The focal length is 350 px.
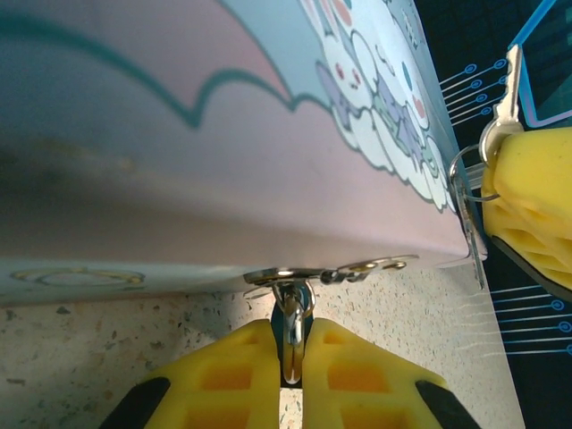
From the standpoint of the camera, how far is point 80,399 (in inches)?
2.95

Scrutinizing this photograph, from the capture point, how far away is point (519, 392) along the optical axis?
0.578 m

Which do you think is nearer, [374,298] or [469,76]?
[374,298]

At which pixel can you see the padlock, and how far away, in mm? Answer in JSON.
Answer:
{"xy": [294, 326], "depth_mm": 76}

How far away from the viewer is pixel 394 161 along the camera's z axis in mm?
55

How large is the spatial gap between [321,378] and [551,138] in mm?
76

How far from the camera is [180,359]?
0.228ft

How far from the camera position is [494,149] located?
8.8cm

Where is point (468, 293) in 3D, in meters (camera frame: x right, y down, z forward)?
(0.240, 0.105, 0.454)

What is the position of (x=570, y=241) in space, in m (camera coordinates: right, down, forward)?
(0.073, 0.007, 0.088)

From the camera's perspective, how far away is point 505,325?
0.630 m

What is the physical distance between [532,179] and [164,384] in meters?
0.091

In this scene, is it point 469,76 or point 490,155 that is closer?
point 490,155

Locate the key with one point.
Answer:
(509,85)

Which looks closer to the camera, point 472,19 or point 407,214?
point 407,214

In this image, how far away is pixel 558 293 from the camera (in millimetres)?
118

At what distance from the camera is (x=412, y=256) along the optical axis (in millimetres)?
62

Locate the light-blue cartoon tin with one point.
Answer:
[180, 161]

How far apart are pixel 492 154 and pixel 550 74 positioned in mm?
635
